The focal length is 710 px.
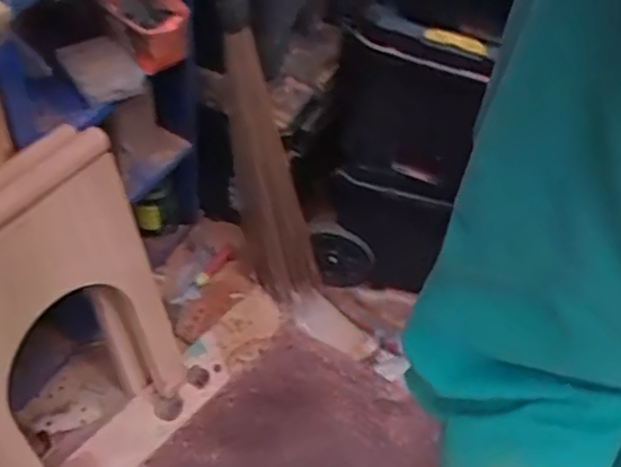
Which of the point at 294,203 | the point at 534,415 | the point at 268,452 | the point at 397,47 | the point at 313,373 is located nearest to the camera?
the point at 534,415

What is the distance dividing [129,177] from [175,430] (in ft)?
1.581

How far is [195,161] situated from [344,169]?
1.105 feet

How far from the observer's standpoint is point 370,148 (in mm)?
1271

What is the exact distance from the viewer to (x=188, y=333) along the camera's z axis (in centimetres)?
148.8

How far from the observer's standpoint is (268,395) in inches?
53.65

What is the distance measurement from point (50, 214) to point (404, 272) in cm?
82.1

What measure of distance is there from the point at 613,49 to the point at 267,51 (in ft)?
3.842

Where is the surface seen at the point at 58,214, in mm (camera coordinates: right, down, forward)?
(-342, -24, 961)

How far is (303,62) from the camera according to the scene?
1.417 meters

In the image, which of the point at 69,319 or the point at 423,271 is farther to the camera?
the point at 423,271

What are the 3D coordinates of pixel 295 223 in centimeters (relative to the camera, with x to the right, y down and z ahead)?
(-3.3, -1.9, 156.4)

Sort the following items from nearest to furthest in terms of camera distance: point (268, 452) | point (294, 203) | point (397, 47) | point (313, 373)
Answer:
point (397, 47) → point (268, 452) → point (313, 373) → point (294, 203)

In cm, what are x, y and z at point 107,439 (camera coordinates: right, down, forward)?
(-36.9, 37.4, 125.8)

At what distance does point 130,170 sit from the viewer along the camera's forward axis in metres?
1.324

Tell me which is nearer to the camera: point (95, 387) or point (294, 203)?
point (95, 387)

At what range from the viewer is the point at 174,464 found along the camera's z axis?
123.7 cm

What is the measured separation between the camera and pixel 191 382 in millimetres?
1343

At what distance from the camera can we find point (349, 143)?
143.1 centimetres

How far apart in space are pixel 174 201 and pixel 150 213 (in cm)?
5.6

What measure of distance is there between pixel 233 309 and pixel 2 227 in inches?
24.17

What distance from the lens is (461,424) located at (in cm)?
33.3

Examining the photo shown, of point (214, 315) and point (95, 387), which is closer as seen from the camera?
point (95, 387)
